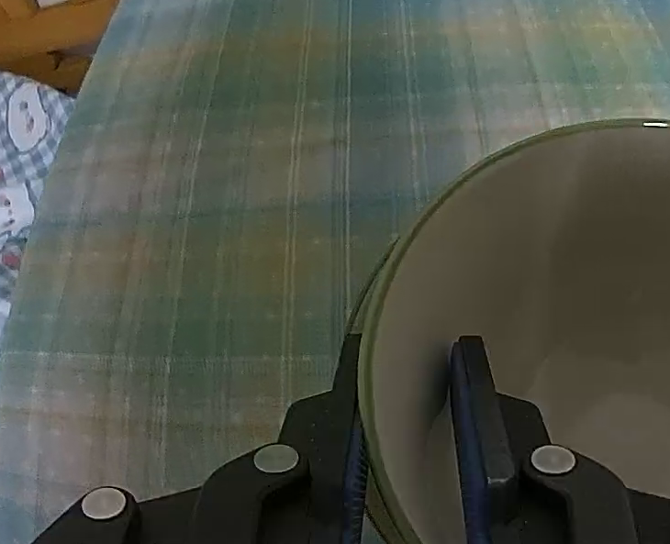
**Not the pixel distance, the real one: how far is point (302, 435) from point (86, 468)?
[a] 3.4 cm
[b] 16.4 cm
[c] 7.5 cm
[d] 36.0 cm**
b

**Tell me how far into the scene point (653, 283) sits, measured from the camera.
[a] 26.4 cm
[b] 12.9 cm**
b

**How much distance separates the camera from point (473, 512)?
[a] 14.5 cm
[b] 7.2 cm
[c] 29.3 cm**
b

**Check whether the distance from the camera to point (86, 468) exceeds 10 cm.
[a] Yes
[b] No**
a

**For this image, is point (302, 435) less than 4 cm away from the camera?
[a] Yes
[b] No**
b

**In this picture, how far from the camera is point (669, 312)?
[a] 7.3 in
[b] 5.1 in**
b

